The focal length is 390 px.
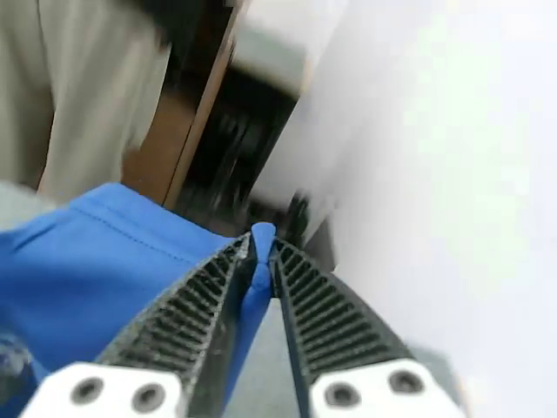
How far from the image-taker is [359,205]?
3.850 ft

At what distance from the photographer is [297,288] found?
0.359 ft

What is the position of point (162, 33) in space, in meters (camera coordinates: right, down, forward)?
(-0.202, -0.306, 0.718)

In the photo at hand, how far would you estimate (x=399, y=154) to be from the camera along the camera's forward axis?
3.366ft

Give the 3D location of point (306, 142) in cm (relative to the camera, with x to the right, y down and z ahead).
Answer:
(13.5, -24.8, 161.7)

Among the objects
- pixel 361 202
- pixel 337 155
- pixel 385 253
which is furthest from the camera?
pixel 337 155

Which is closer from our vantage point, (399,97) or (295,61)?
(399,97)

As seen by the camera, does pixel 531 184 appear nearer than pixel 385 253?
Yes

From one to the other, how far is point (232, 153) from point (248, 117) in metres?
0.194

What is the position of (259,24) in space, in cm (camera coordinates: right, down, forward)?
(-4.8, -61.0, 135.9)

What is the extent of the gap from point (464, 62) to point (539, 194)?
0.389m

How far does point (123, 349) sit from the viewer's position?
0.087m

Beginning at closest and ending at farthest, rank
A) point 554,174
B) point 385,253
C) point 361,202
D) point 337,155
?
point 554,174 < point 385,253 < point 361,202 < point 337,155

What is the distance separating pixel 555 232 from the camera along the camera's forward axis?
1.886ft

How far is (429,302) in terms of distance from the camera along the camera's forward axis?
79.9 cm

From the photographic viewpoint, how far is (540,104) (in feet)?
2.159

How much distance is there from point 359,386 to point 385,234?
3.185 ft

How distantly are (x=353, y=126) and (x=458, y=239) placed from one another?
2.045 feet

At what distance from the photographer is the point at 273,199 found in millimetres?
1901

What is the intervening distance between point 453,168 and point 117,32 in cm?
68.6

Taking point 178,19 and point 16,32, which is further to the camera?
point 178,19

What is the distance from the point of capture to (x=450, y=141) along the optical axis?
33.44 inches

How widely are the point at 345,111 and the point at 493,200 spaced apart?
0.748 metres
